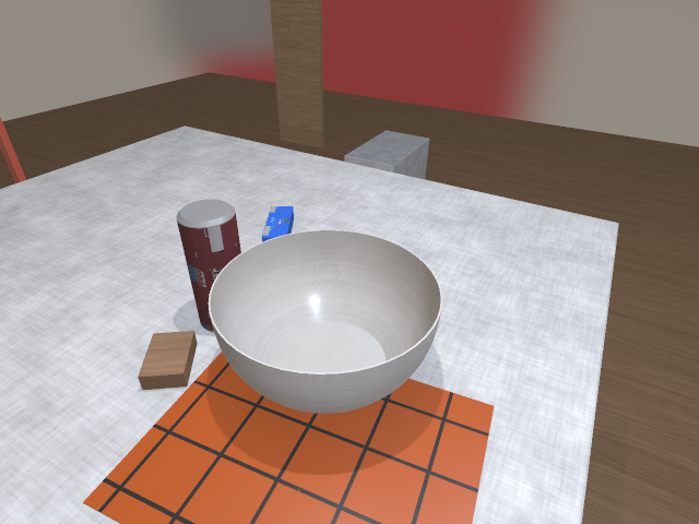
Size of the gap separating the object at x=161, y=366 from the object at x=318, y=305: 4.8 cm
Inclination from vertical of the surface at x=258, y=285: 19°
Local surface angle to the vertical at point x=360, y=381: 3°
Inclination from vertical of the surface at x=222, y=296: 6°
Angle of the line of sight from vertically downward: 56°
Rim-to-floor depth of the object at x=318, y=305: 9.0 cm
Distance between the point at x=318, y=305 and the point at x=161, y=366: 16.6 cm
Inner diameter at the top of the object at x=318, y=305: 19.5 cm
